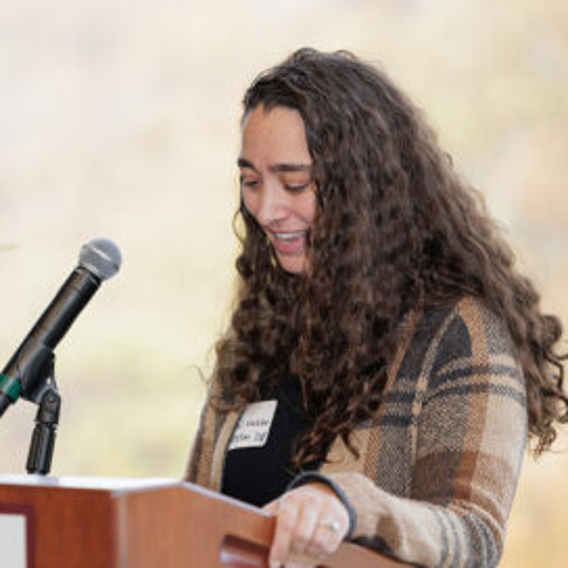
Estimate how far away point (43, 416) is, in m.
4.411
